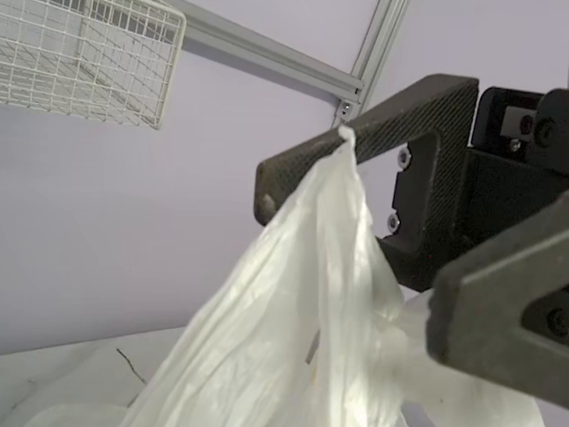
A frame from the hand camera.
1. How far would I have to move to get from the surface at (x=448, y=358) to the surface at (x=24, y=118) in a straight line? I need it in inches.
approx. 21.8 in
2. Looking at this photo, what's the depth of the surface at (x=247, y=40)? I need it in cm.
approx. 65.6 cm
